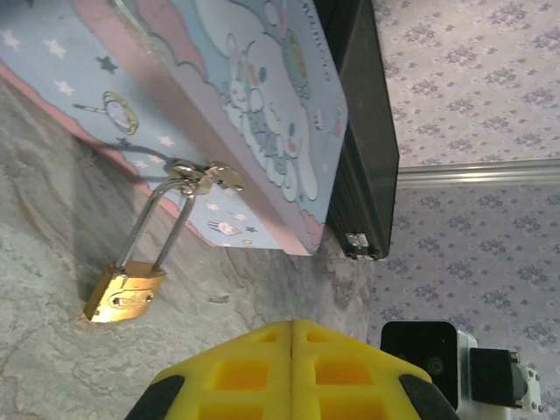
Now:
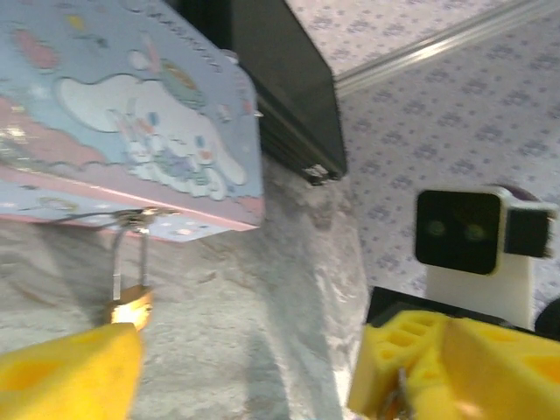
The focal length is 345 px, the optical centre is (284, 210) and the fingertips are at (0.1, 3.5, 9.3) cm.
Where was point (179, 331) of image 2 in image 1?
[166, 346]
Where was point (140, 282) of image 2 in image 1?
[154, 262]
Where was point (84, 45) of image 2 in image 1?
out of view
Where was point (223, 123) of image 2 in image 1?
[315, 129]
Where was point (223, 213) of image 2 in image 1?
[287, 217]
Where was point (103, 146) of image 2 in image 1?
[209, 61]
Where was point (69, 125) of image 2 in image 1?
[189, 14]
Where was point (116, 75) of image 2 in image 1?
[249, 10]
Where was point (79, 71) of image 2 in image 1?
out of view
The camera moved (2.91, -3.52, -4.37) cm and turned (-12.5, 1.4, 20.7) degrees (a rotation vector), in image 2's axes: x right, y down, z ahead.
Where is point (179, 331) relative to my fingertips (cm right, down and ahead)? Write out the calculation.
Match in image 1: (166, 346)
Lens distortion: small
Corrected for the turn = (166, 346) rotated by (12.5, -1.4, -20.7) degrees = (205, 298)
Shift in y = 298 - 331 = -33 px
Pixels from centre = 298 - 210 = 88 px
Depth = (focal length * move down - pixels from centre * move ahead) / shift = (345 * (-3.52) - 88 * (-4.37)) / (-33) = (-1214.4 - (-384.56)) / (-33) = -829.84 / (-33) = 25.1 cm
Right of the camera = (x - centre x) * depth / focal length = (179 - 284) * 25.1 / 345 = -7.6 cm
Down from the camera = (y - centre y) * depth / focal length = (331 - 210) * 25.1 / 345 = 8.8 cm
Offset = (right, down, depth) - fingertips = (-7.6, 8.8, 25.1) - (0.1, 3.5, 9.3) = (-7.7, 5.3, 15.8) cm
Between the fingers? no
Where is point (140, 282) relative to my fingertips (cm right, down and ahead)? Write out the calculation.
Match in image 1: (154, 262)
Lens distortion: small
Corrected for the turn = (154, 262) rotated by (12.5, -1.4, -20.7) degrees = (161, 232)
Shift in y = 232 - 282 = -50 px
Pixels from centre = 232 - 210 = 22 px
Depth = (focal length * move down - pixels from centre * move ahead) / shift = (345 * (-3.52) - 22 * (-4.37)) / (-50) = (-1214.4 - (-96.14)) / (-50) = -1118.26 / (-50) = 22.4 cm
Right of the camera = (x - centre x) * depth / focal length = (140 - 284) * 22.4 / 345 = -9.3 cm
Down from the camera = (y - centre y) * depth / focal length = (282 - 210) * 22.4 / 345 = 4.7 cm
Offset = (right, down, depth) - fingertips = (-9.3, 4.7, 22.4) - (0.1, 3.5, 9.3) = (-9.4, 1.2, 13.1) cm
Between the fingers? no
